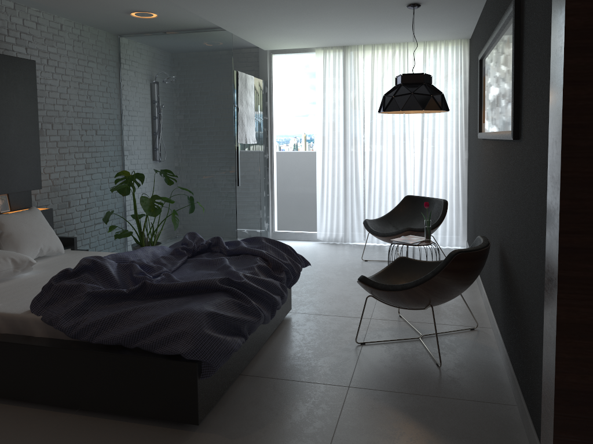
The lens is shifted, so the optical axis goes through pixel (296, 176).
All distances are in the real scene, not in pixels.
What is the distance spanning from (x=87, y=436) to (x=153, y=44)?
14.4 feet

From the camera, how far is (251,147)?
241 inches

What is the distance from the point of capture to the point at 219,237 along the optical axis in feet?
12.1

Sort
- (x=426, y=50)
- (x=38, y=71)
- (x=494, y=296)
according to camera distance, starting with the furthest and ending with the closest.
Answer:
(x=426, y=50), (x=38, y=71), (x=494, y=296)

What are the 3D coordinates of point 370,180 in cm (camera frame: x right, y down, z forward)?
(92, 5, 636)

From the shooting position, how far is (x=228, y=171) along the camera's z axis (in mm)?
5657

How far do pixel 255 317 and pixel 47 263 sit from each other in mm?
1979

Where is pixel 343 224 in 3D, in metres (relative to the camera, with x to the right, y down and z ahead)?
(0.60, 0.62, 6.55)

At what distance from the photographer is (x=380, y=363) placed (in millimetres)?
3073

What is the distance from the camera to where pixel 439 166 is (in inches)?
243

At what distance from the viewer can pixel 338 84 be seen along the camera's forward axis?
6399 millimetres

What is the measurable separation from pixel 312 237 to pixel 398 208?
4.52 feet

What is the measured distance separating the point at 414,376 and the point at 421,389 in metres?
0.15

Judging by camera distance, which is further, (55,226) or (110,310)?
(55,226)

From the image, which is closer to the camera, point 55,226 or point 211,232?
point 55,226

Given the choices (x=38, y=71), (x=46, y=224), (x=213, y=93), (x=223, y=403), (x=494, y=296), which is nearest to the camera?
(x=223, y=403)

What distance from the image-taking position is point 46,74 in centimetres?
477

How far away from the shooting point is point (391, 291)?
3.13 m

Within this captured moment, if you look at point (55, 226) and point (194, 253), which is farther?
point (55, 226)

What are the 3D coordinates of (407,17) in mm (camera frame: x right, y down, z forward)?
(1041, -1499, 4802)

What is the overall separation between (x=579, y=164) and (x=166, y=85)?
5310mm

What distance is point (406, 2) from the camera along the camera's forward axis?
14.0 ft

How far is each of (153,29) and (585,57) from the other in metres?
5.28
